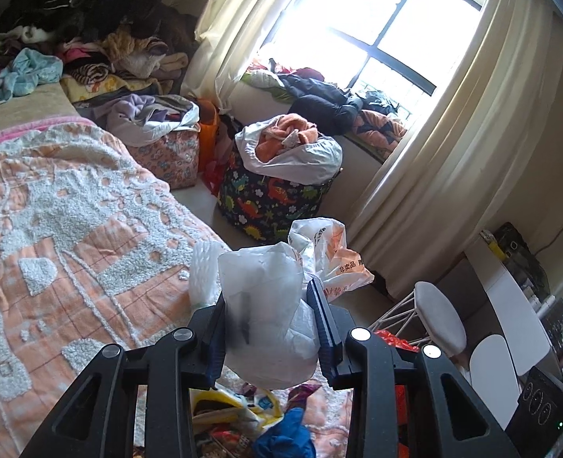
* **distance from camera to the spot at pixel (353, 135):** 1267 mm.
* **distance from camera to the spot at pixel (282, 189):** 1031 mm.
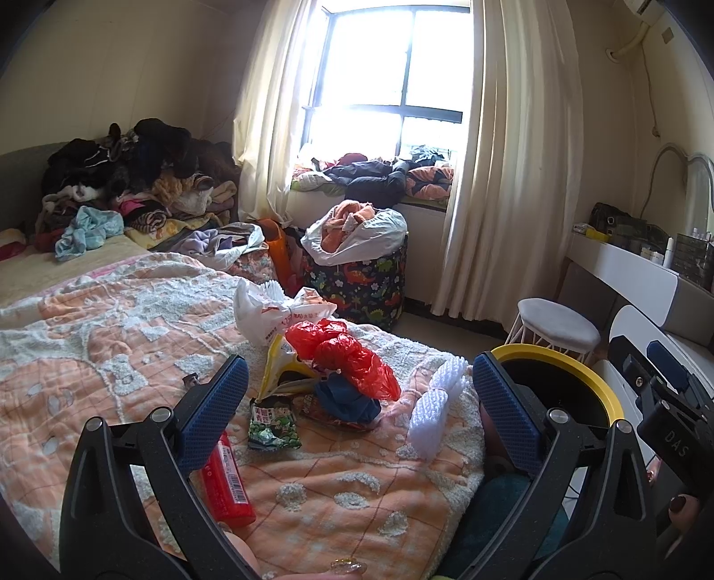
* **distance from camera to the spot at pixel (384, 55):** 1837 mm.
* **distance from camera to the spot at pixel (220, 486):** 148 mm.
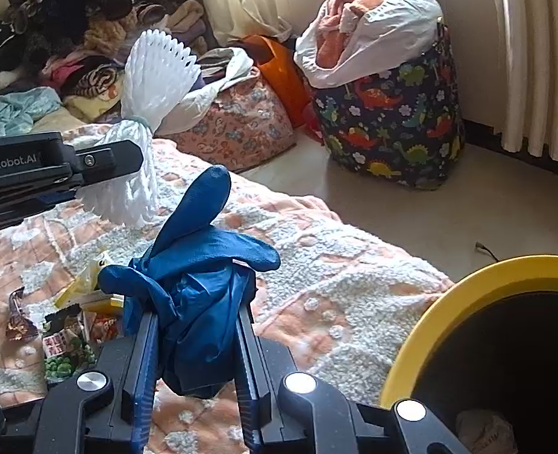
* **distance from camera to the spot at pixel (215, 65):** 1395 mm.
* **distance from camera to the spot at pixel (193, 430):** 214 mm.
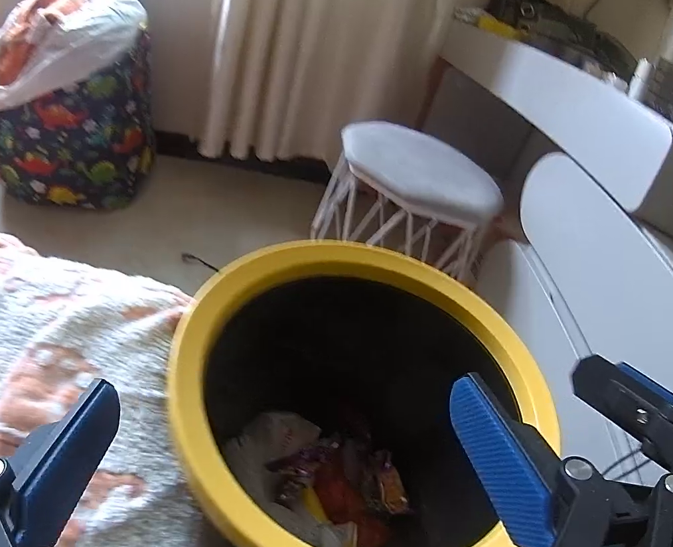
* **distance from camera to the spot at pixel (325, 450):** 390 mm.
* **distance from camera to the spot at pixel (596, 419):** 449 mm.
